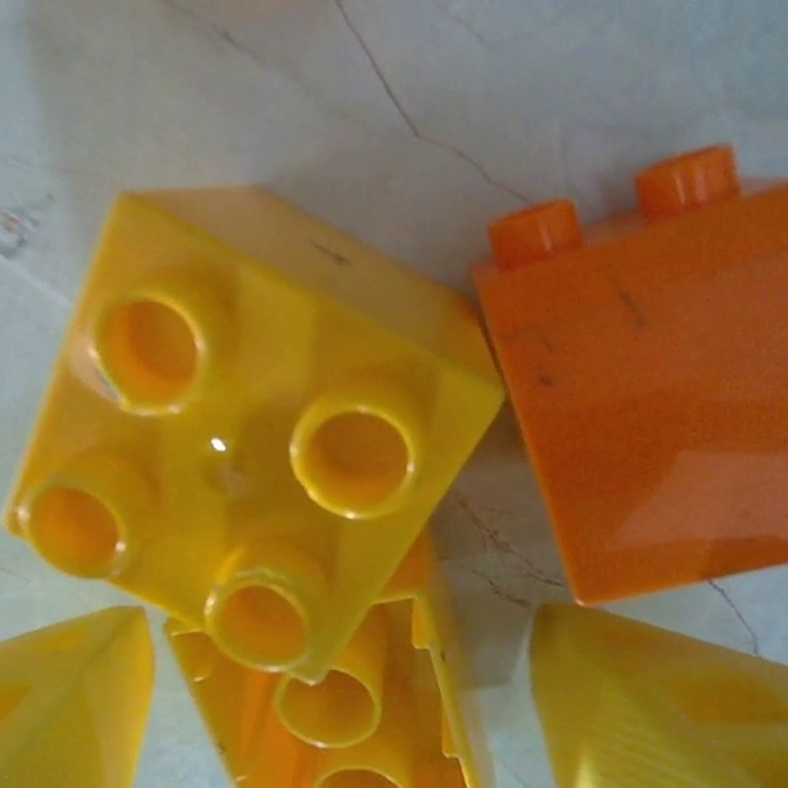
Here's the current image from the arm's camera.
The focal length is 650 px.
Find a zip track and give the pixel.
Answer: Not found
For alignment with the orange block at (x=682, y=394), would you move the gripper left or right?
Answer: Right
